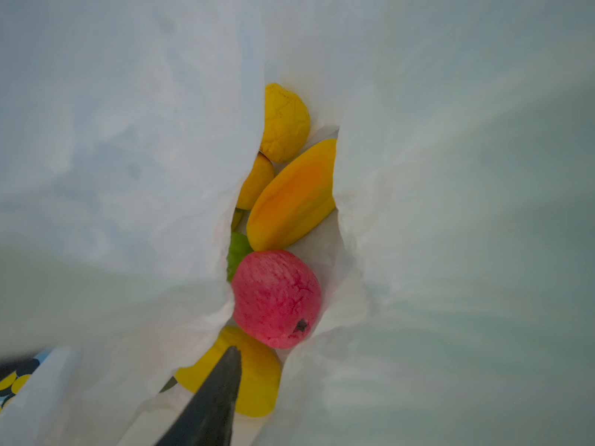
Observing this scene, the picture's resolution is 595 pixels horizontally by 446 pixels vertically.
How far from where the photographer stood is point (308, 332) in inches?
7.68

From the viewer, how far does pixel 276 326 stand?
18.2 centimetres

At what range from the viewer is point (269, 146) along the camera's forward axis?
9.91 inches

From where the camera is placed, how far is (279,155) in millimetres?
258

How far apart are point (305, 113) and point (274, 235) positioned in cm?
12.7

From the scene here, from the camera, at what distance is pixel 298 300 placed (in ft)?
0.600

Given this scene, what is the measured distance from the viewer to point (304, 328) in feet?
0.622

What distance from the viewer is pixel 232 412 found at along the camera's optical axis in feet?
0.275

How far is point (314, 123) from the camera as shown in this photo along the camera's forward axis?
276mm

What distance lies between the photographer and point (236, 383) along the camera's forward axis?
0.282 ft

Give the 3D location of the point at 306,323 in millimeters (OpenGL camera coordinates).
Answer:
(7, -71, -190)

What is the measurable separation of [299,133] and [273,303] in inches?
6.37

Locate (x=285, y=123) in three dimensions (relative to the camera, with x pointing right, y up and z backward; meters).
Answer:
(-0.011, 0.093, -0.246)

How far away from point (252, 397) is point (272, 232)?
124 mm

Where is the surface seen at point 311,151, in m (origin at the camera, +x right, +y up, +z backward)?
(0.013, 0.060, -0.219)
